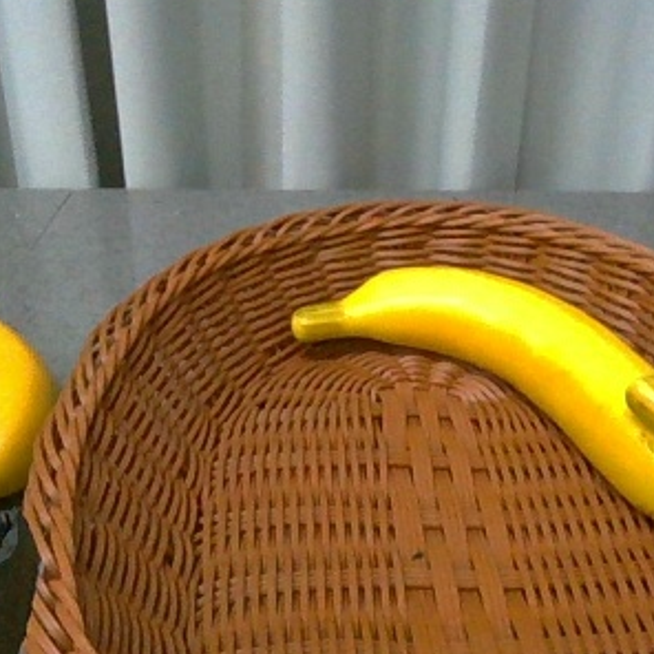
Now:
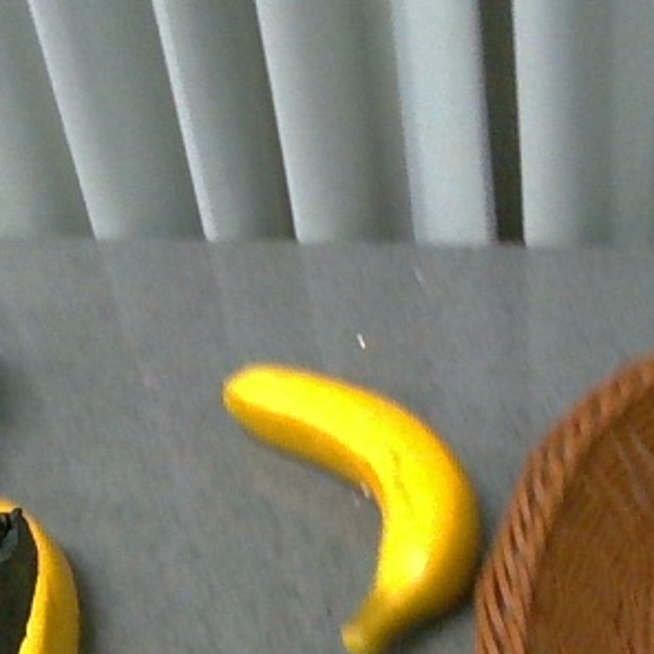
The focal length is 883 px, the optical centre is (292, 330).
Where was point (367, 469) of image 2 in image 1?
out of view
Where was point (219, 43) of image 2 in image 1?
out of view
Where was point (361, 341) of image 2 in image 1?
out of view
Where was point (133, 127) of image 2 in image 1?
out of view
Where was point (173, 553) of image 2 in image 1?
out of view
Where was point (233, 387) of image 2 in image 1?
out of view
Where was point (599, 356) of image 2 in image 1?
hidden
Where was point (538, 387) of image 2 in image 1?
hidden
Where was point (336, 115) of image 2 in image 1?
out of view
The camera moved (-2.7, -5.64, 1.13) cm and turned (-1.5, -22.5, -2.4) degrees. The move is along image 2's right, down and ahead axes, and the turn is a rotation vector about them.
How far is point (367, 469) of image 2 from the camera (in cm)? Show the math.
Same point in image 1: out of view, so can't triangulate
Estimated depth ≈ 37.3 cm
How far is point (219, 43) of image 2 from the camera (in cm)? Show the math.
Same point in image 1: out of view, so can't triangulate
Estimated depth ≈ 63.5 cm
